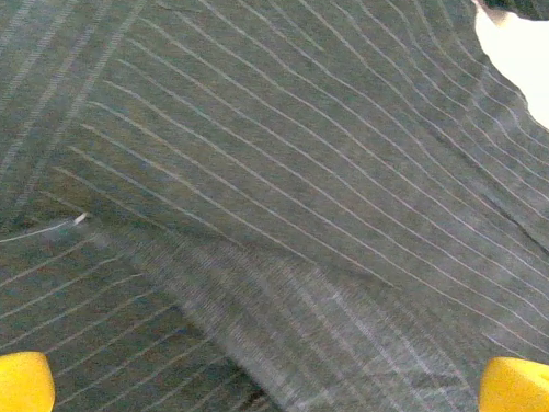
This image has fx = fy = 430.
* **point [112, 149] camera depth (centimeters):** 19
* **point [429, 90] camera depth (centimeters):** 27
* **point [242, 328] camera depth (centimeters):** 22
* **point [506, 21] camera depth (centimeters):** 30
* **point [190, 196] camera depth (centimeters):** 21
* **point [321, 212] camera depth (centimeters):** 24
